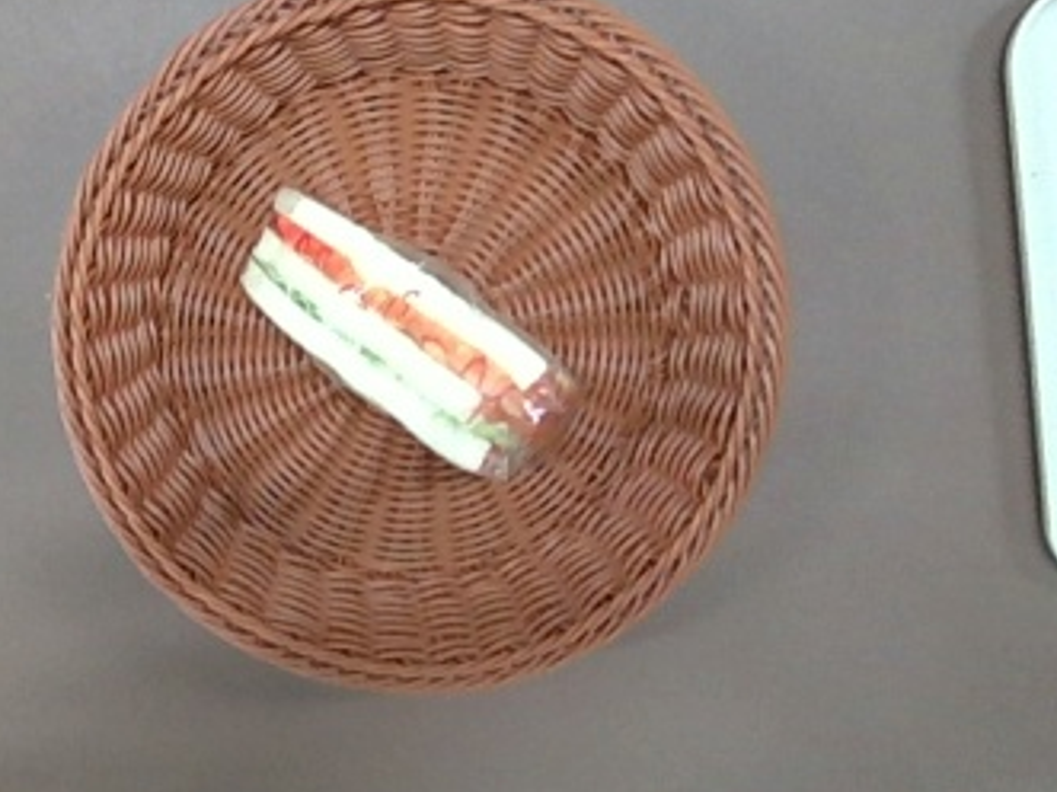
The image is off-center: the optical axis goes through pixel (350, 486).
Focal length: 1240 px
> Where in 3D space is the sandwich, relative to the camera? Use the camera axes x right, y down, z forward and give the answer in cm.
(1.9, -5.7, 45.2)
